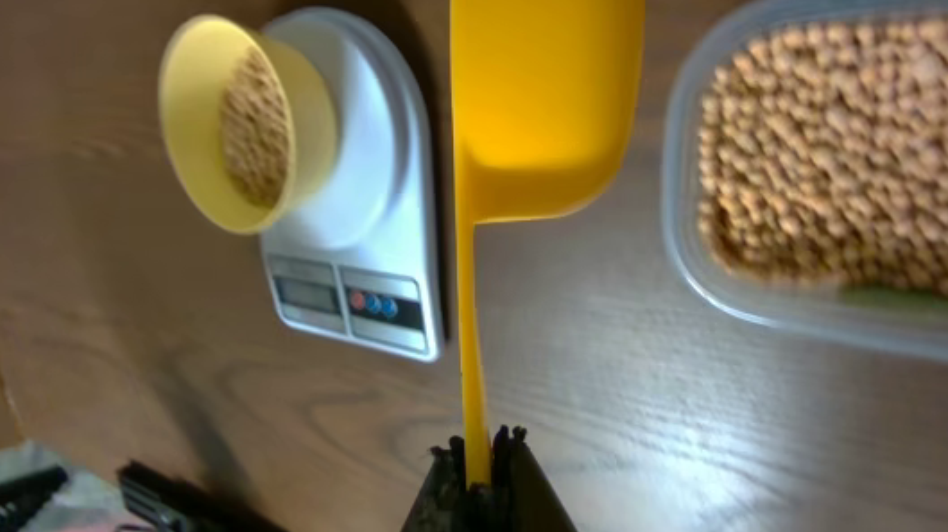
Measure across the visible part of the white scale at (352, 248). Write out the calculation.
True span ≈ 21.9 cm
Edge pixels: (333, 10), (355, 342)
Span in the image = √((355 - 333)² + (342 - 10)²) = 333 px
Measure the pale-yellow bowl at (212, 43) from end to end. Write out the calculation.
True span ≈ 11.9 cm
Edge pixels: (176, 32), (302, 199)
Span in the image = √((302 - 176)² + (199 - 32)²) = 209 px
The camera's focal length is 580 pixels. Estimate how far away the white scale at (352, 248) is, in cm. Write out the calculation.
Distance from the camera = focal length × true span / span in the image = 580 × 21.9 / 333 = 38.1 cm
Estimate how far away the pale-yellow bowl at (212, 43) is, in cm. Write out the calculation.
Distance from the camera = focal length × true span / span in the image = 580 × 11.9 / 209 = 33.0 cm
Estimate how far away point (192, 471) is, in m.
0.651
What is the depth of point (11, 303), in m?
0.795
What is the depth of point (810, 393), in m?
0.283
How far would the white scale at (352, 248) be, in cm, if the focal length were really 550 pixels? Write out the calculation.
Distance from the camera = focal length × true span / span in the image = 550 × 21.9 / 333 = 36.2 cm
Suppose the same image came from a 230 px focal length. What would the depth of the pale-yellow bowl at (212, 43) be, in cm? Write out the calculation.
Distance from the camera = focal length × true span / span in the image = 230 × 11.9 / 209 = 13.1 cm
